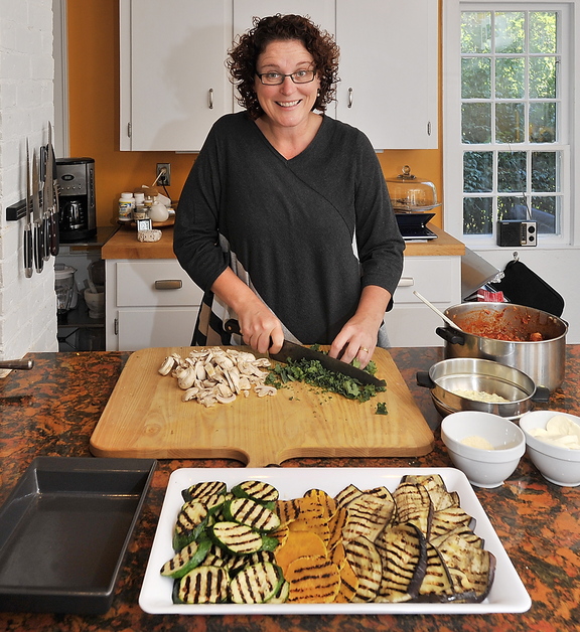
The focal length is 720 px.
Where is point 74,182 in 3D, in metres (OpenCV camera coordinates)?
(-0.97, -0.60, 3.21)

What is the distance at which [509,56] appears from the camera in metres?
3.72

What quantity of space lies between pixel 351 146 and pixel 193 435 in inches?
39.6

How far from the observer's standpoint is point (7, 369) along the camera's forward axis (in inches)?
64.4

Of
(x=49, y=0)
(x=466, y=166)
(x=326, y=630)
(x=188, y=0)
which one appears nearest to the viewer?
(x=326, y=630)

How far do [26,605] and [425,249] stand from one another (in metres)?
2.55

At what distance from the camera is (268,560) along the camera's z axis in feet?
2.93

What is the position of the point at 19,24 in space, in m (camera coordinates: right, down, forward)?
(-0.66, -0.71, 1.75)

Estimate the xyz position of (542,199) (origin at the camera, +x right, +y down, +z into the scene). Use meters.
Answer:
(1.36, -0.63, 3.87)

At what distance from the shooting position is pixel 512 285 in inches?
142

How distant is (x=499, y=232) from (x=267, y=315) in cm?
241

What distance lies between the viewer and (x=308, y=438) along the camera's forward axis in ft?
4.29

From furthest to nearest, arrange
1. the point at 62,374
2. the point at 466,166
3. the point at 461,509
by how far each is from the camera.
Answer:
1. the point at 466,166
2. the point at 62,374
3. the point at 461,509

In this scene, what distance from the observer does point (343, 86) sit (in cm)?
331

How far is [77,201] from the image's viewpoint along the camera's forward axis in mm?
3221

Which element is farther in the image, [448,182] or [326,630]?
[448,182]

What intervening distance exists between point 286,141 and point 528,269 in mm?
2057

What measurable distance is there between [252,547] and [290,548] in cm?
5

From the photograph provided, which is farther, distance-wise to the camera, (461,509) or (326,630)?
(461,509)

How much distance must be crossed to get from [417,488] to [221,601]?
1.13 ft

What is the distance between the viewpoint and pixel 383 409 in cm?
142

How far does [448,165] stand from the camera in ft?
12.2

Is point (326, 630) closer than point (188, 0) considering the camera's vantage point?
Yes
